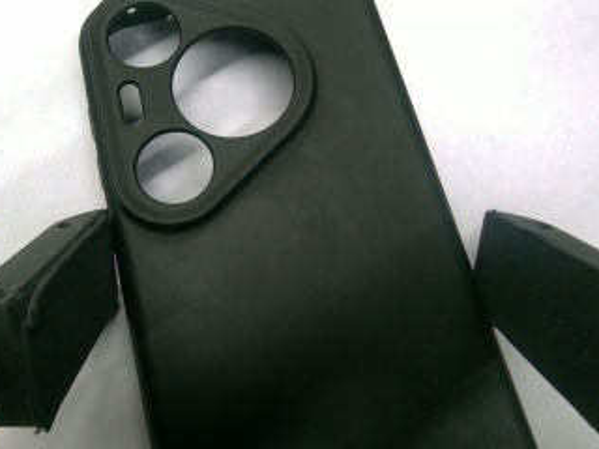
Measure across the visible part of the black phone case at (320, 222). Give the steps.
Real span ≈ 7.4 cm
Edges: (119, 260), (444, 200)
Apparent span = sqrt((444 - 119)^2 + (260 - 200)^2) = 330 px
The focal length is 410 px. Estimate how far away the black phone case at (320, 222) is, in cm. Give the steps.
Depth = focal length * real span / apparent span = 410 * 7.4 / 330 = 9.2 cm
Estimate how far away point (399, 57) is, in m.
0.112
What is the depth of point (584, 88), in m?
0.110
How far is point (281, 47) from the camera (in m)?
0.101
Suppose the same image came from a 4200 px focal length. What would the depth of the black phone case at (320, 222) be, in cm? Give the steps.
Depth = focal length * real span / apparent span = 4200 * 7.4 / 330 = 94.2 cm
